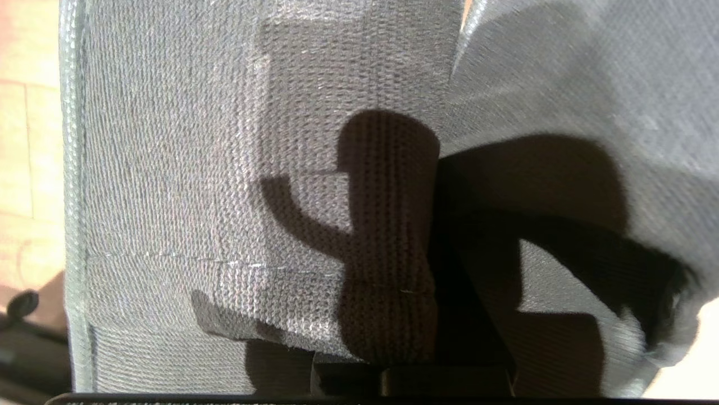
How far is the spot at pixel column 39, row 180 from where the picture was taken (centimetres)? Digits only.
53.2

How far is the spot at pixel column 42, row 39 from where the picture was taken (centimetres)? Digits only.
49.1

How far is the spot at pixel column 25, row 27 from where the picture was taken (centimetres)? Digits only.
49.2

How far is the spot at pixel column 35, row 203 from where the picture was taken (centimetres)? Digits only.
54.0

